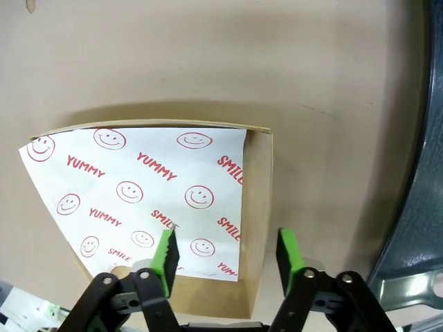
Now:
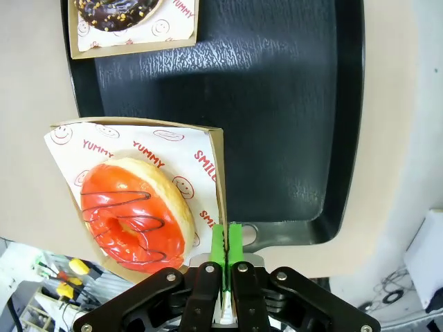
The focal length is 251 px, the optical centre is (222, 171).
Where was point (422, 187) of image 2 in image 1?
out of view
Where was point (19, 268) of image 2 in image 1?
[33, 316]
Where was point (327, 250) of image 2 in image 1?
out of view
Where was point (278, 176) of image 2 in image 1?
out of view
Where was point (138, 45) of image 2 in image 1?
out of view
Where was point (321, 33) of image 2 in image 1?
out of view
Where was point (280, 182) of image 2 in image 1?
out of view
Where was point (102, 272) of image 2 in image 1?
hidden
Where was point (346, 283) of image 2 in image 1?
hidden
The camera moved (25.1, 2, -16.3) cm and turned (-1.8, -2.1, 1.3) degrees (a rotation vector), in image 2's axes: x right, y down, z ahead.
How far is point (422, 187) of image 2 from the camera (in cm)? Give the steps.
Match in image 1: out of view, so can't triangulate
Depth ~ 117.8 cm
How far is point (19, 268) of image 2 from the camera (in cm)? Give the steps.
Match in image 1: (33, 316)
Lens distortion: too large to triangulate
Depth ~ 59.8 cm
